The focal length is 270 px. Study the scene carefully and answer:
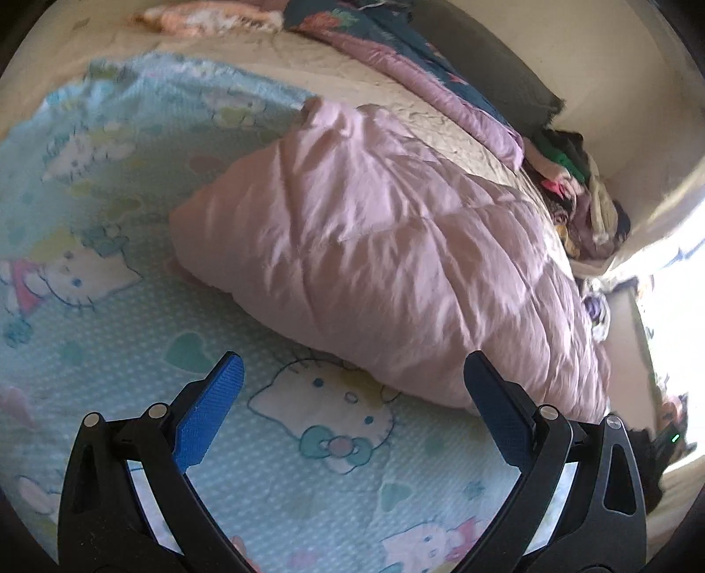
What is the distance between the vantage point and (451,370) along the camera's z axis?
133mm

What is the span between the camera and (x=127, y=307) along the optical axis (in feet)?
0.383

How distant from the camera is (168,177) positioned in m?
0.173

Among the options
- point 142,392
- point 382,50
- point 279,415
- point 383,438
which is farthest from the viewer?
point 382,50

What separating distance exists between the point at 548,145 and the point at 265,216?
195.0 centimetres

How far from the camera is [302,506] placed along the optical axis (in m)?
0.114

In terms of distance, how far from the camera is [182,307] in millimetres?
138

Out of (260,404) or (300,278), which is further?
(260,404)

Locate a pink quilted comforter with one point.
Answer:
(378, 260)

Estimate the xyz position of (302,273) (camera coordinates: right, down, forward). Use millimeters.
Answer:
(-21, -3, 111)

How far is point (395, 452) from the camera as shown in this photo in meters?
0.158

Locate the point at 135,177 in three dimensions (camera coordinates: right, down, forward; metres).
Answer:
(-0.176, -0.084, 0.157)

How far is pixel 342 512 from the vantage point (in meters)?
0.120

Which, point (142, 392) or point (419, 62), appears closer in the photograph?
point (142, 392)

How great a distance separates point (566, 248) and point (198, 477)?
1.973m

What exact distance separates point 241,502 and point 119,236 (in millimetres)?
180

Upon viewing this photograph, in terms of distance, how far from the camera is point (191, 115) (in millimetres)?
219

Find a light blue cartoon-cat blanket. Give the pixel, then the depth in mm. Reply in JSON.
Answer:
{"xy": [131, 246], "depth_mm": 134}

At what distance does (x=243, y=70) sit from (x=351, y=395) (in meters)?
0.500
